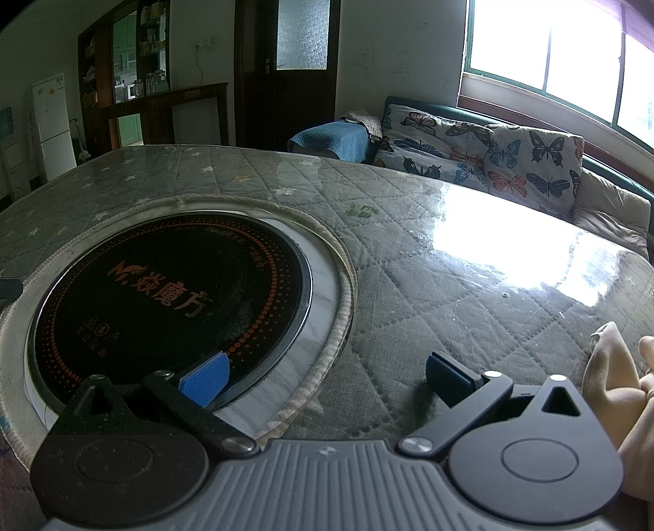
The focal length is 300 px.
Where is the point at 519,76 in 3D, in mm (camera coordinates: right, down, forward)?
(1462, -1589, 1581)

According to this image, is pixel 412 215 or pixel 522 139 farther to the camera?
pixel 522 139

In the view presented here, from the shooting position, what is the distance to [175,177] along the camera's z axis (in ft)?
1.23

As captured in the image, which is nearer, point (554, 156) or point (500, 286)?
point (500, 286)

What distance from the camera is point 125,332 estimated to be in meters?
0.16

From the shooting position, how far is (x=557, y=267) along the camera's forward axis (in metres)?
0.25

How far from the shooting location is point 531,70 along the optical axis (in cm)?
149.9

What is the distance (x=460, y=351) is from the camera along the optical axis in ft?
0.54

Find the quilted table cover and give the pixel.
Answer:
[408, 253]

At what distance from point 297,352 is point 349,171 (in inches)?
12.23

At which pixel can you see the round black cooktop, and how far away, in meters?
(171, 294), 0.193 meters

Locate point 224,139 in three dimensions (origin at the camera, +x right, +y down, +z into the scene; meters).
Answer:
(-0.869, -1.189, 2.199)

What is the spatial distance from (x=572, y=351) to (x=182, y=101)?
7.624 ft

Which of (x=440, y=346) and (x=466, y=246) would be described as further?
(x=466, y=246)

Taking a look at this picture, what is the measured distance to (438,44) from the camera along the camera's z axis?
1279 millimetres

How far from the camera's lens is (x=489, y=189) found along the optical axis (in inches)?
51.80

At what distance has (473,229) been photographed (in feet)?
0.96

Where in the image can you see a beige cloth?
(609, 376)

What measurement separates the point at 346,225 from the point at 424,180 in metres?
0.19

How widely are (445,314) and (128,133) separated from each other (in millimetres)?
4233
